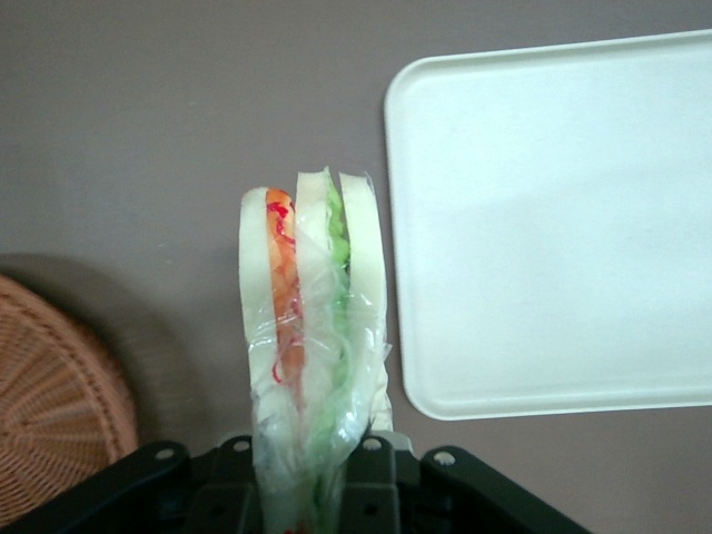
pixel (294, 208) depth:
16.3 centimetres
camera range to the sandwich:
13.2 centimetres
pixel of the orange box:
no orange box in this image
